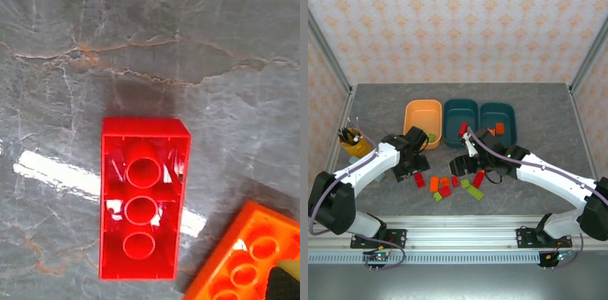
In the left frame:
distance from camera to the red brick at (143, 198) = 14.4 cm.
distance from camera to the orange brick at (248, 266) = 16.8 cm.
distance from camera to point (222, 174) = 16.4 cm.
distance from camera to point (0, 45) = 13.4 cm.
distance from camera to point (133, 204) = 14.4 cm.
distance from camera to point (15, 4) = 12.9 cm.
